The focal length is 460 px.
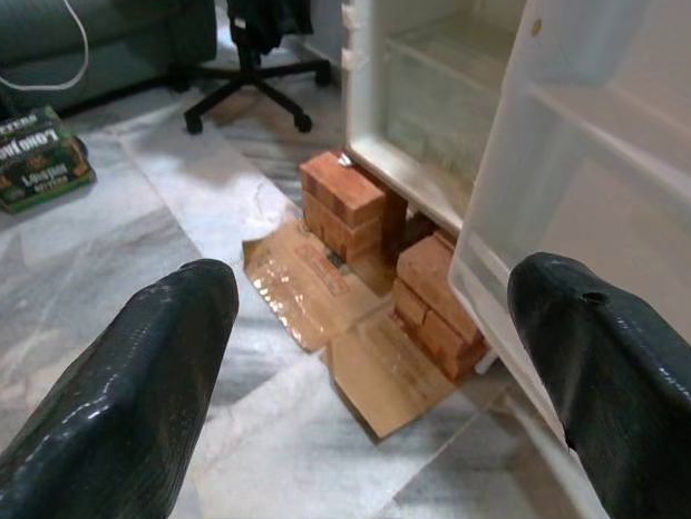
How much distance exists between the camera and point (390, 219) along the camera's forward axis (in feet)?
3.39

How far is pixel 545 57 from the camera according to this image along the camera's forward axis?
0.43 metres

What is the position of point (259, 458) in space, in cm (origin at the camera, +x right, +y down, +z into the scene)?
(-15.1, 34.7, 79.6)

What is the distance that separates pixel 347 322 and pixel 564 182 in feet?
1.97

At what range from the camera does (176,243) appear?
3.725 ft

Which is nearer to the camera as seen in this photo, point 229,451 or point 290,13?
point 229,451

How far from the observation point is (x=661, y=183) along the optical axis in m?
0.35

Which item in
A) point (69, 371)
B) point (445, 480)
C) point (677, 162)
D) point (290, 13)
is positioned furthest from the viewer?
point (290, 13)

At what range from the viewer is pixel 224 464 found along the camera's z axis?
0.79 m

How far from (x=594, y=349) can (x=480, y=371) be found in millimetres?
871

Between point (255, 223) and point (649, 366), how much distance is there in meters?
1.16

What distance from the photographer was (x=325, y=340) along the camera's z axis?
94.0cm

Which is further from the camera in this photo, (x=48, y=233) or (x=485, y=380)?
(x=48, y=233)

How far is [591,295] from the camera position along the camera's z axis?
0.08 meters

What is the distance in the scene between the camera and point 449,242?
862mm

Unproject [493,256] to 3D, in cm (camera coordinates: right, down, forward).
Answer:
(18.8, -0.4, 57.6)

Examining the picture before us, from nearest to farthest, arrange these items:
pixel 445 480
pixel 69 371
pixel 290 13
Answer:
1. pixel 69 371
2. pixel 445 480
3. pixel 290 13

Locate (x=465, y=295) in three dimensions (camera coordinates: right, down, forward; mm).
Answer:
(173, 52, 656)

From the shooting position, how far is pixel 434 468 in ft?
2.58

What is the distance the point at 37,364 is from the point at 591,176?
1036 mm

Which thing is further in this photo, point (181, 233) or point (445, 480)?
point (181, 233)

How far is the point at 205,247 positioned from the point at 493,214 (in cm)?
77.2

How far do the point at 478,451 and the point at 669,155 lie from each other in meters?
0.62
